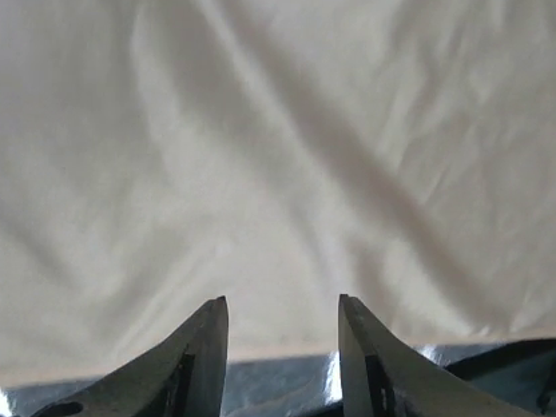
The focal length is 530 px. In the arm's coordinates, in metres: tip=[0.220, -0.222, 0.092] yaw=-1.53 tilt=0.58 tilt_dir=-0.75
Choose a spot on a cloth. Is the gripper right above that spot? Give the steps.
Cloth: at (123, 122)
Going straight down, the gripper lands at: (196, 204)
Offset right in the image: about -0.025 m
Offset up in the image: about 0.037 m
Image right, in the arm's axes = (cos(yaw), sin(yaw)) = (cos(-1.53), sin(-1.53)) = (0.041, -0.999)
Image up, in the arm's axes = (-sin(yaw), cos(yaw)) = (0.999, 0.041)
Move = offset right * image right + offset up * image up = -0.025 * (0.041, -0.999) + 0.037 * (0.999, 0.041) = (0.036, 0.026) m
Target = tip + move = (0.220, -0.222) + (0.036, 0.026) = (0.256, -0.196) m
Length of the move = sqrt(0.036^2 + 0.026^2) = 0.044 m
Lined up (within 0.02 m)? 0.044 >= 0.02, so no
